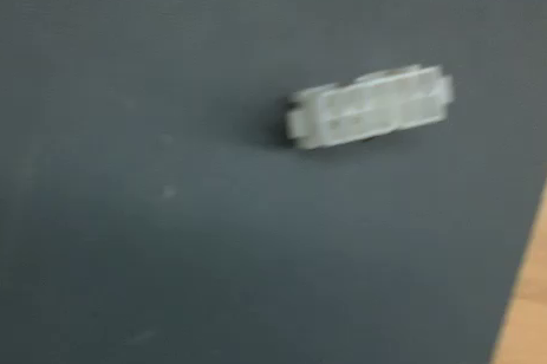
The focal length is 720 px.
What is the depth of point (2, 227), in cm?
15.5
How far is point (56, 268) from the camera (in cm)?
15.8
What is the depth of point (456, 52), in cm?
15.5
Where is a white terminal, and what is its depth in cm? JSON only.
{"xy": [384, 102], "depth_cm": 13.3}
